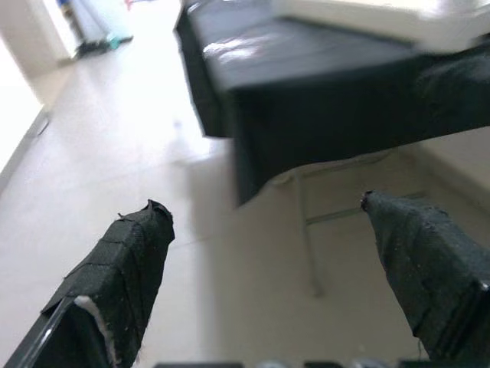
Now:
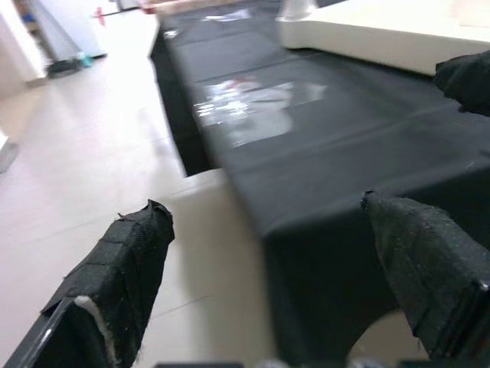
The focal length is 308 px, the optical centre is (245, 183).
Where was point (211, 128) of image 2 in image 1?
moved
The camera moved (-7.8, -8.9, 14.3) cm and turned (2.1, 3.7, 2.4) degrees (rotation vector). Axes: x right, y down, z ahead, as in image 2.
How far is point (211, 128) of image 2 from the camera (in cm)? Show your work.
Same point in image 1: it moved, so can't triangulate
Depth ~ 35.7 cm
